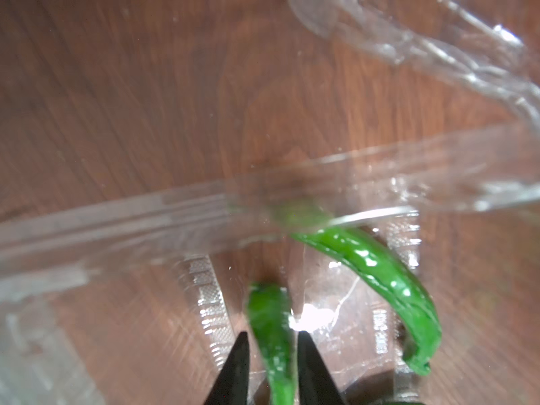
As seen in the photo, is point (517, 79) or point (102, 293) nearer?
point (517, 79)

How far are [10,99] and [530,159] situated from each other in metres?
0.188

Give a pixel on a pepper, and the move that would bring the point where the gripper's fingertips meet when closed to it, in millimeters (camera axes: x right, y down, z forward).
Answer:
(268,308), offset (-4, -11, -3)

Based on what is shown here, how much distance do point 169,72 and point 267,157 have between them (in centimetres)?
4.2

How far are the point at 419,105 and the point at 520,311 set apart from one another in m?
0.104

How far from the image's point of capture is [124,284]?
10.7cm

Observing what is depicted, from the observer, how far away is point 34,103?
0.084 meters

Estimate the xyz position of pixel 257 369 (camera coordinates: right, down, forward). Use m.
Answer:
(-0.006, 0.081, 0.117)

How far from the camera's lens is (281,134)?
0.082 m

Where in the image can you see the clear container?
(97, 224)

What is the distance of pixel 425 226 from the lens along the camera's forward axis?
3.54 inches

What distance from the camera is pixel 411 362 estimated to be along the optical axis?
10.4cm

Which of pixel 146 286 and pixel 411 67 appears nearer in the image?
pixel 411 67

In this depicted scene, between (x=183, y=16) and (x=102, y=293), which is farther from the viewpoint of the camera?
(x=102, y=293)

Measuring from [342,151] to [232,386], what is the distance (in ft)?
0.258

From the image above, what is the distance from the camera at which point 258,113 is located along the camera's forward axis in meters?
0.080

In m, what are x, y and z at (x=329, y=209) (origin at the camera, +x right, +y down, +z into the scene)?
(0.023, 0.002, 0.087)

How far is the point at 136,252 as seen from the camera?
0.332ft

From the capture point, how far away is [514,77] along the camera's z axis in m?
0.072
